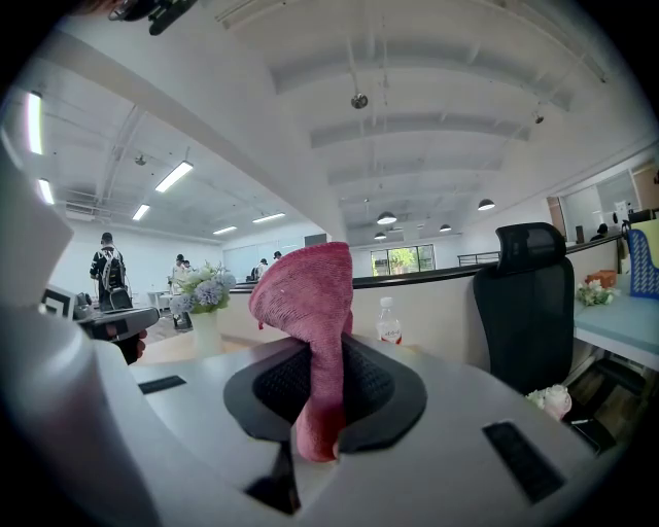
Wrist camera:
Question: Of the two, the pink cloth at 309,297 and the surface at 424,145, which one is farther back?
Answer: the surface at 424,145

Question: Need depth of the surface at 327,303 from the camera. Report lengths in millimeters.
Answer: 77 mm

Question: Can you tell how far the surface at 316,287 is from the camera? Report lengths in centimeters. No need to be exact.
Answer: 8 cm

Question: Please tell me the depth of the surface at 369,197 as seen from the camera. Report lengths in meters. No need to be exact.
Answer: 4.63 m

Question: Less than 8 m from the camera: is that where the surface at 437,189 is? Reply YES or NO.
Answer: YES

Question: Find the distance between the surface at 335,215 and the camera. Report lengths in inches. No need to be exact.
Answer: 186 in

